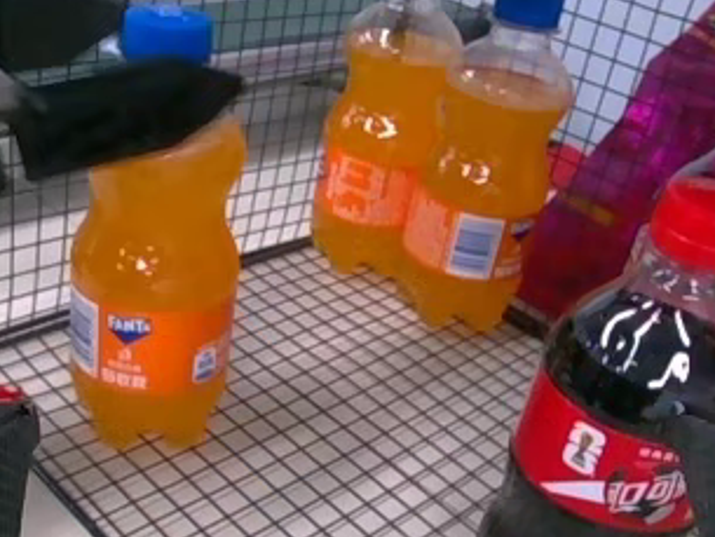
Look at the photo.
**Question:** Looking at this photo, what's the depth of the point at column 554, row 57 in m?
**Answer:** 0.434 meters

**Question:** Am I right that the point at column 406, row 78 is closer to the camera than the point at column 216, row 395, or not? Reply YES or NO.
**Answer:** NO

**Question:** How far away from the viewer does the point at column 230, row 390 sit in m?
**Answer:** 0.417 meters

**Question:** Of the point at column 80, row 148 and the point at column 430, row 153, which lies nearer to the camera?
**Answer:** the point at column 80, row 148

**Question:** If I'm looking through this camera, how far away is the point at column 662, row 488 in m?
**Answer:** 0.275 meters

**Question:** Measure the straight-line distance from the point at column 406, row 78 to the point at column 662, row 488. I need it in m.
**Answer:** 0.255 meters

